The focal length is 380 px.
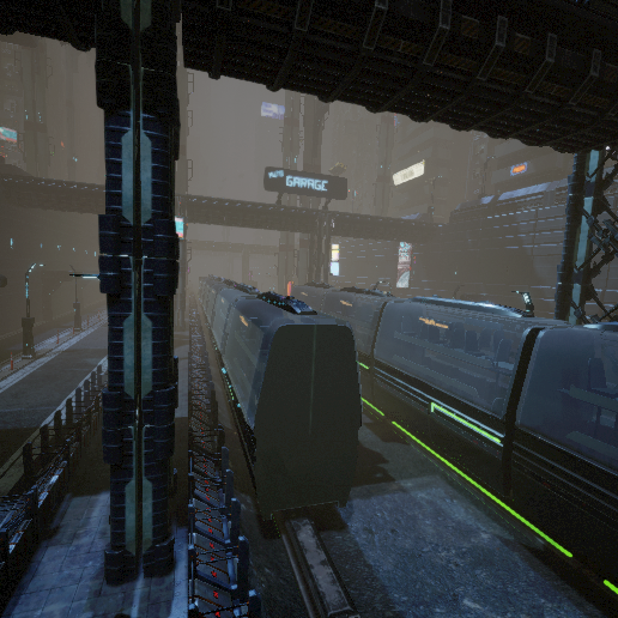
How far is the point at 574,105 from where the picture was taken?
9.25m

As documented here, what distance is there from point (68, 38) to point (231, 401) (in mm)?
10814

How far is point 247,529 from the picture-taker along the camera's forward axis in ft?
31.3

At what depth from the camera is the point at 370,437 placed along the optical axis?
16.6 metres

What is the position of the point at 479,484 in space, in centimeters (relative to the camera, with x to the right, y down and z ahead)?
(577, 592, 1249)

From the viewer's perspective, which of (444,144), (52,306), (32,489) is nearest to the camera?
(32,489)

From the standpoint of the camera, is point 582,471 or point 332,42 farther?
point 582,471

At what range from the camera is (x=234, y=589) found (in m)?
6.58

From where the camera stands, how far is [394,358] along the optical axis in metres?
16.4

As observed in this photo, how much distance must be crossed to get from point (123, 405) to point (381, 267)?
5018 centimetres

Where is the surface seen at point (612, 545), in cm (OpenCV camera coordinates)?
(629, 489, 752)

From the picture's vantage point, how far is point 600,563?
25.8 feet

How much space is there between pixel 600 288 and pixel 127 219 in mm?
29257

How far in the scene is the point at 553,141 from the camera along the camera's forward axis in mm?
10936

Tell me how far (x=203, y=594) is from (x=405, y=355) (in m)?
13.8

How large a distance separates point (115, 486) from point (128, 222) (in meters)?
4.67

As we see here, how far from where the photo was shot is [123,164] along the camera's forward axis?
646 centimetres

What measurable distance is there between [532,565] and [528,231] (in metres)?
27.4

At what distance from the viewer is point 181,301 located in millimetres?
35469

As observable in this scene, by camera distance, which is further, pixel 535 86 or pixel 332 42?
pixel 535 86

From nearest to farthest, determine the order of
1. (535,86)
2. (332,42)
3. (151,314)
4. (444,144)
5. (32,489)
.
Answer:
1. (151,314)
2. (332,42)
3. (32,489)
4. (535,86)
5. (444,144)

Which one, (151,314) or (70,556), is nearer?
(151,314)

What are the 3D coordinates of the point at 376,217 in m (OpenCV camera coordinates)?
(7.08, -9.43, 39.73)
